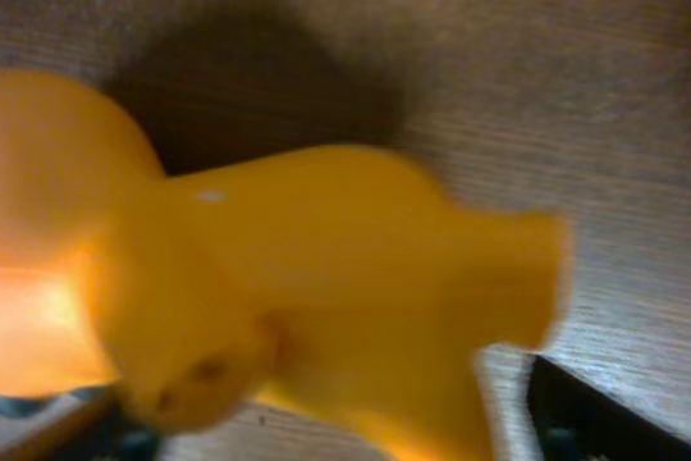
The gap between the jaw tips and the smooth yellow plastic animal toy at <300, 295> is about 3 cm.
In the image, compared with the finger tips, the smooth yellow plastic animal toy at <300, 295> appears higher.
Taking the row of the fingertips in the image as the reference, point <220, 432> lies below it.
